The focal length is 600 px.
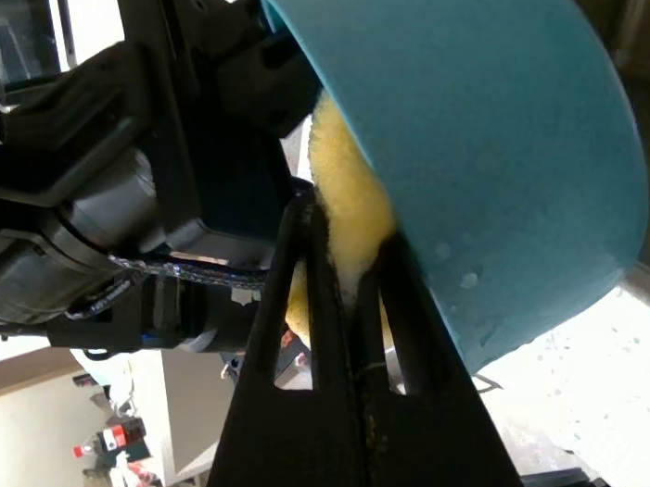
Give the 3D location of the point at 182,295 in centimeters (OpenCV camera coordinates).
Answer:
(-12.8, 4.7, 53.2)

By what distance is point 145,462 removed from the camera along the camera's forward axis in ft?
5.529

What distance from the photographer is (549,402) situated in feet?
1.001

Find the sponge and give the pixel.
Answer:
[347,197]

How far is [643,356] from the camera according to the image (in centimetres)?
25.3

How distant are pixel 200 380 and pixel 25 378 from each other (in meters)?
2.195

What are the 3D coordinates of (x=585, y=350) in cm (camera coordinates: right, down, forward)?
(11.5, 4.7, 27.6)

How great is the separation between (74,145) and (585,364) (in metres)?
0.233

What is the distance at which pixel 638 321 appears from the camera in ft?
0.819

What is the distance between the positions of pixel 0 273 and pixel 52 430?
3.668 meters

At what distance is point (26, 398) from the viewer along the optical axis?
3261 mm

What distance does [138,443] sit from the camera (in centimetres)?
170.2

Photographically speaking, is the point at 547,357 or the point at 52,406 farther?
the point at 52,406

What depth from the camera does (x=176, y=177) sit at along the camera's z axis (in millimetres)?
164

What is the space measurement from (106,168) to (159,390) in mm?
1463

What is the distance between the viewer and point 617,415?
27.2 centimetres

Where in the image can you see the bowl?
(481, 114)

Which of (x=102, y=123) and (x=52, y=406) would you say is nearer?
(x=102, y=123)
